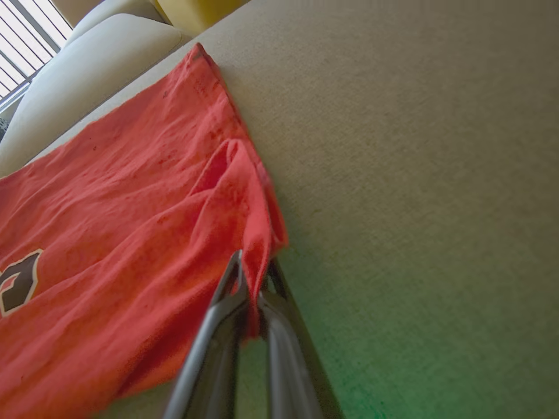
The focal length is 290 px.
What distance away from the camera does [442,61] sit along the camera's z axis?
161 mm

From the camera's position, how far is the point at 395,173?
5.22 inches

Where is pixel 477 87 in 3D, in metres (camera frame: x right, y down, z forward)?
(0.092, -0.057, 0.146)

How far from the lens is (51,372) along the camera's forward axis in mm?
109

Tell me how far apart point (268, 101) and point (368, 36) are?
7.6 centimetres

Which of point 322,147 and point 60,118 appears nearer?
point 322,147

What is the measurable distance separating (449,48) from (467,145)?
0.070m

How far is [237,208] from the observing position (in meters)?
0.125

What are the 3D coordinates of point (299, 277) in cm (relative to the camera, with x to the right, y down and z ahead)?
(0.8, 2.8, 11.8)

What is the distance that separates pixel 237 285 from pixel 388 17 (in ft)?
0.675

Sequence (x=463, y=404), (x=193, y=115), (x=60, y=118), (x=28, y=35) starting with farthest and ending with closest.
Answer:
(x=28, y=35) → (x=60, y=118) → (x=193, y=115) → (x=463, y=404)

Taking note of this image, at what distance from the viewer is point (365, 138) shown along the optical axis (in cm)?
14.7

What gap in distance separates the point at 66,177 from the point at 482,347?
263mm

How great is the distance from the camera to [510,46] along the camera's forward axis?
0.154 m

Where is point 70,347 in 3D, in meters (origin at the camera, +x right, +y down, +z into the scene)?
(-0.093, 0.062, 0.114)

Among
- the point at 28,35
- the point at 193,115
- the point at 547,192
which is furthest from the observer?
the point at 28,35

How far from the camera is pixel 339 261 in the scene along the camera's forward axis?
0.118 metres

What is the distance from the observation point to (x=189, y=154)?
171 mm

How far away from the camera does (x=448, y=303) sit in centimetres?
10.3

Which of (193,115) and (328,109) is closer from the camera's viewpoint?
(328,109)

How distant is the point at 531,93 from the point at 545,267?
80 mm

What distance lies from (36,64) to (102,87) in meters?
3.661

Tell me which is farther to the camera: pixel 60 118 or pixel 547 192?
pixel 60 118
